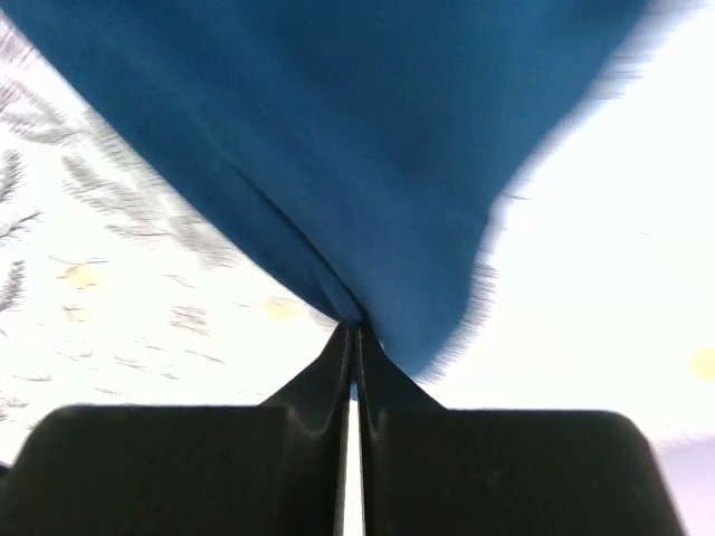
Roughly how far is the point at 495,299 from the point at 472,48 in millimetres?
106

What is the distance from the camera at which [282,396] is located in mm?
84

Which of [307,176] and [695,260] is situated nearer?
[307,176]

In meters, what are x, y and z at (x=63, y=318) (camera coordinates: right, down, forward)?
(-0.109, 0.017, 0.160)

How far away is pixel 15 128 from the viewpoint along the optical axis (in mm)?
118

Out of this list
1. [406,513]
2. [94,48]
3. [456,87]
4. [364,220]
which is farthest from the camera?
[364,220]

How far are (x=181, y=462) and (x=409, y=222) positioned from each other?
134 millimetres

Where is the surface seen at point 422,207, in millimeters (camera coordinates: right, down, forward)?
(23, -23, 155)

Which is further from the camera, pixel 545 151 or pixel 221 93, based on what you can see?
pixel 545 151

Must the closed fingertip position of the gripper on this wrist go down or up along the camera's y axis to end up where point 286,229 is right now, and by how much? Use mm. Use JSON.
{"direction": "up", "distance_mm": 33}

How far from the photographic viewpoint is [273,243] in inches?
5.70

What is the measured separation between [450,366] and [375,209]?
0.342ft

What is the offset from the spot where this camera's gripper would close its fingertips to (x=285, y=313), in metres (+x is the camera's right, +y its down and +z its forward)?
(-0.028, -0.003, 0.028)

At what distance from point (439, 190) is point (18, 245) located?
13.9 centimetres

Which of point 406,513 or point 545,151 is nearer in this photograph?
point 406,513

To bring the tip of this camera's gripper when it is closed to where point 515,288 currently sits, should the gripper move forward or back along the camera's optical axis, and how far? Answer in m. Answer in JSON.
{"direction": "forward", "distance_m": 0.042}

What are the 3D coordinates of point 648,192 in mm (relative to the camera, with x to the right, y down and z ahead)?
(113, -31, 169)

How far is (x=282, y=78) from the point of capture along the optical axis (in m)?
0.12

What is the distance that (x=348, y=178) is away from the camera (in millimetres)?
143

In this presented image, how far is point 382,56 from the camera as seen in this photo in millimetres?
123

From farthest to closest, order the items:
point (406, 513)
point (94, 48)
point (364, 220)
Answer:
point (364, 220) > point (94, 48) > point (406, 513)

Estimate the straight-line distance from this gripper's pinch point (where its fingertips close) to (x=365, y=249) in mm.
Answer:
29

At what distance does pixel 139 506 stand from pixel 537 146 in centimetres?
15.2

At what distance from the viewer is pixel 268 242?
0.14m

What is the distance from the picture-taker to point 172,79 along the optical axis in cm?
11.4

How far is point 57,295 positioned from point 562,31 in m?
0.18

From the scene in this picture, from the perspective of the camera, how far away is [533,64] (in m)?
0.13
